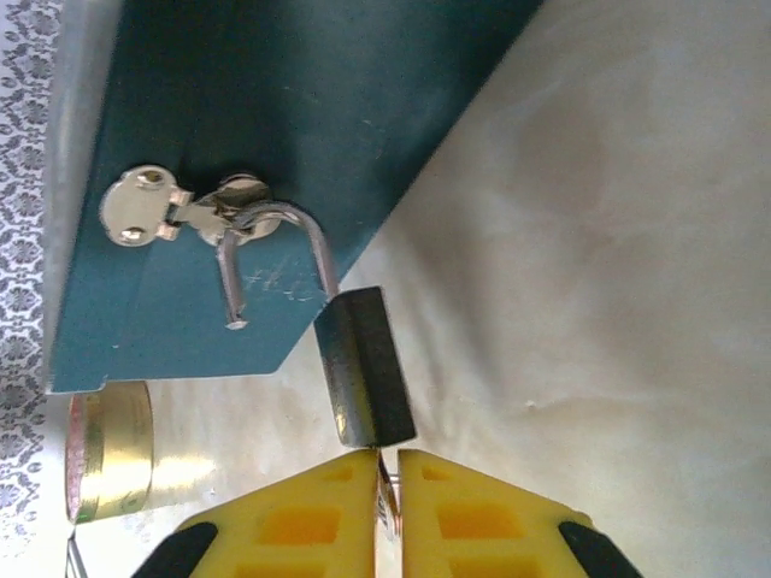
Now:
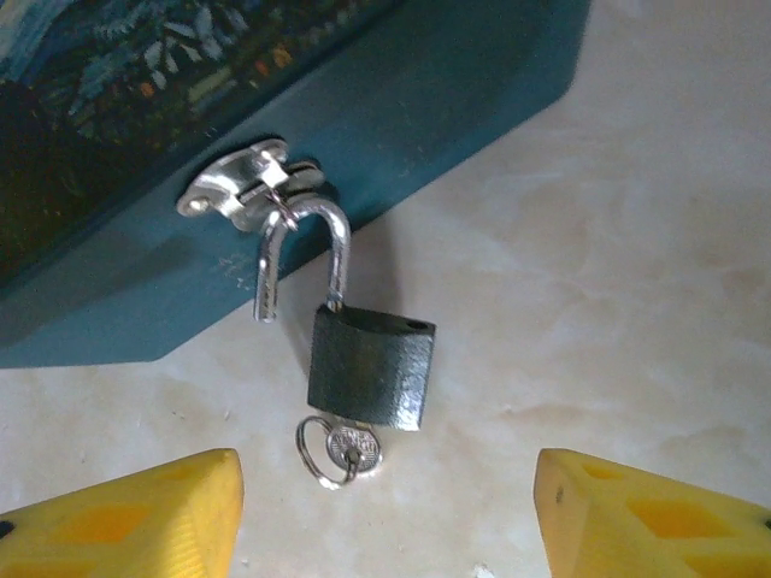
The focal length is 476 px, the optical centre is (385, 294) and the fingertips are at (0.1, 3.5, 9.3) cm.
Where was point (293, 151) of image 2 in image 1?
[187, 172]
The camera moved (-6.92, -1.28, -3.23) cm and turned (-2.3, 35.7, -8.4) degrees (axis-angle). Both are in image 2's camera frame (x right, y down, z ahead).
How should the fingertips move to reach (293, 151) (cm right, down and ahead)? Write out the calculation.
Same point in image 1: (187, 172)
Lens distortion: small
With the camera's turn undone = (187, 172) rotated by (2.3, -35.7, 8.4) degrees = (-344, -29)
Parallax in x = -344 - 293 = -637 px
Pixels from centre = -344 - 385 = -729 px
Depth = (focal length · move right - pixels from centre · move ahead) / parallax = (476 · (-6.92) - (-729) · (-3.23)) / (-637) = (-3293.92 - 2354.67) / (-637) = -5648.59 / (-637) = 8.9 cm
Right of the camera = (x - centre x) · depth / focal length = (293 - 385) · 8.9 / 476 = -1.7 cm
Down from the camera = (y - centre y) · depth / focal length = (151 - 294) · 8.9 / 476 = -2.7 cm
From the fingertips = (right, down, depth) - fingertips = (-1.7, -2.7, 8.9) - (0.1, 3.5, 9.3) = (-1.8, -6.2, -0.4) cm
Between the fingers? no
